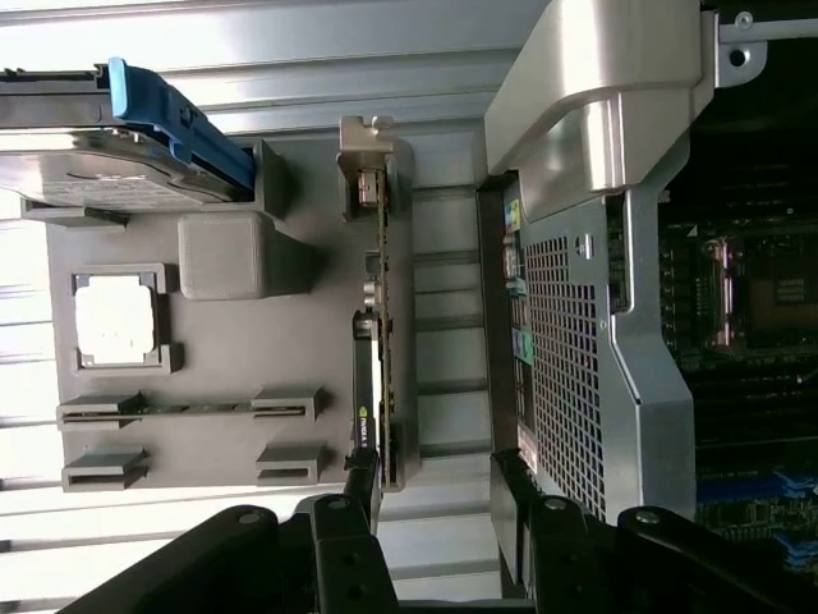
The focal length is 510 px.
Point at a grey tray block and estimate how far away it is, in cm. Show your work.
Location: (285, 466)
Endpoints: (256, 464), (320, 464)
Span in pixels = 320 - 256 = 64 px
Physical span ≈ 3.7 cm
Distance from the camera = focal length × physical span / span in pixels = 510 × 3.7 / 64 = 29.5 cm
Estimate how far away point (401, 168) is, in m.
0.300
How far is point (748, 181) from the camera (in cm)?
28.7
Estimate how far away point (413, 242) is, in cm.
30.6
